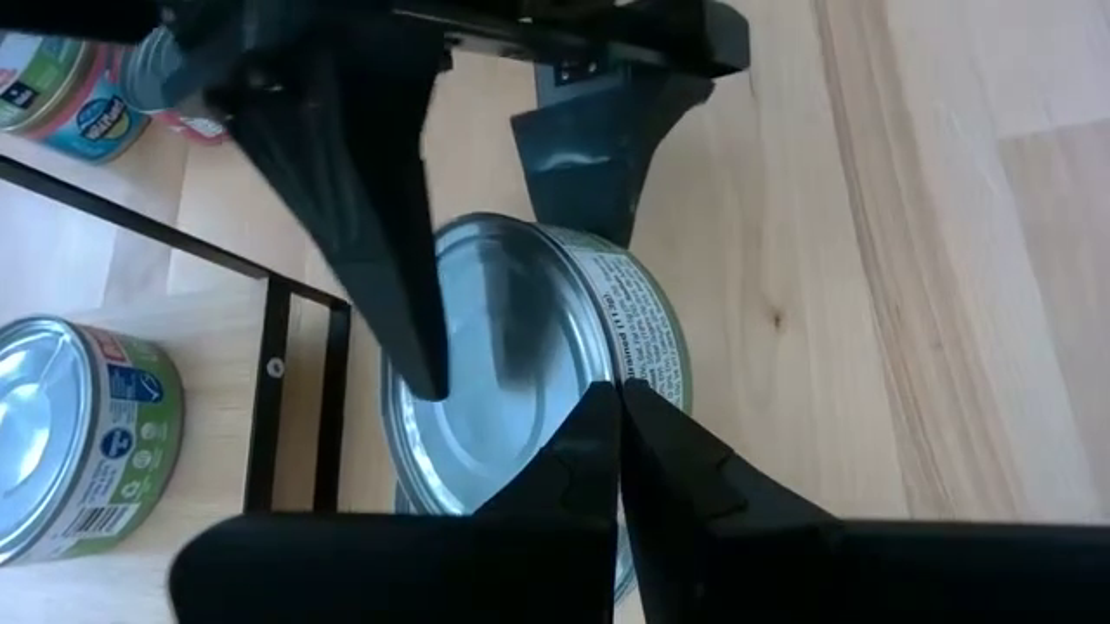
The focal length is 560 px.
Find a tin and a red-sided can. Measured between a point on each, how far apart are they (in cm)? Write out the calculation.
Tin: at (91, 382), depth ≈ 18.2 cm
Red-sided can: at (148, 61), depth ≈ 30.0 cm
Gap across the image ≈ 17.3 cm
Depth gap = 30.0 - 18.2 = 11.8 cm
Straight-line distance = sqrt(gap across the image^2 + depth gap^2) = sqrt(17.3^2 + 11.8^2) = 20.9 cm
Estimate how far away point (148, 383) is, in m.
0.199
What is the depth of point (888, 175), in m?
0.191
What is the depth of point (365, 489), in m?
0.223
